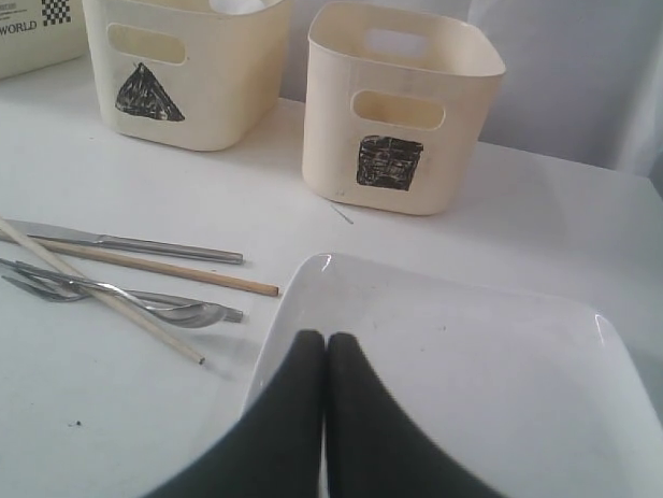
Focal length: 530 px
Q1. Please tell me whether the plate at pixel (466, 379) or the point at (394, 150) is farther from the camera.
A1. the point at (394, 150)

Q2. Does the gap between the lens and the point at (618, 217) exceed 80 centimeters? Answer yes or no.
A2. no

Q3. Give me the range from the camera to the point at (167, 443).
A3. 29.4 centimeters

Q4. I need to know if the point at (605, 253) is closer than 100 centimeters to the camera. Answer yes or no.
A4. yes

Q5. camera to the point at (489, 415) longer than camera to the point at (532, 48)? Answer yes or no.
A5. no

